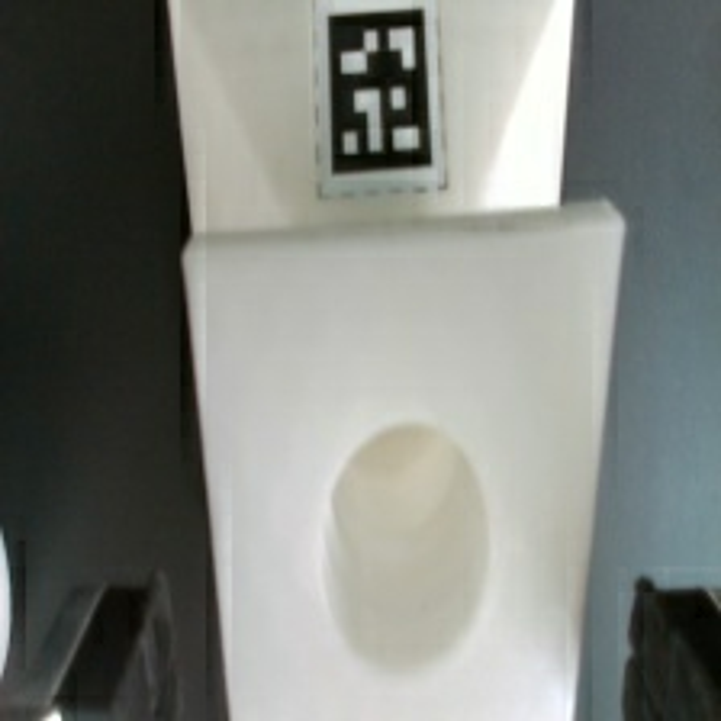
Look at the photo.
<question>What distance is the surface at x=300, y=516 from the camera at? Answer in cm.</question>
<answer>About 7.5 cm</answer>
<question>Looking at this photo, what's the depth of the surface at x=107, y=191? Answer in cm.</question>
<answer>About 12.7 cm</answer>
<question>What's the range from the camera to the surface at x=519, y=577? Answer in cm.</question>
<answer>About 7.9 cm</answer>
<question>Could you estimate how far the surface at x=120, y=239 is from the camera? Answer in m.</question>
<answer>About 0.130 m</answer>
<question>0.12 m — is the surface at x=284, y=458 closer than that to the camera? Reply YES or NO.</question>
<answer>YES</answer>
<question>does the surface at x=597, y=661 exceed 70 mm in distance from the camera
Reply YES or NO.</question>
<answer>YES</answer>
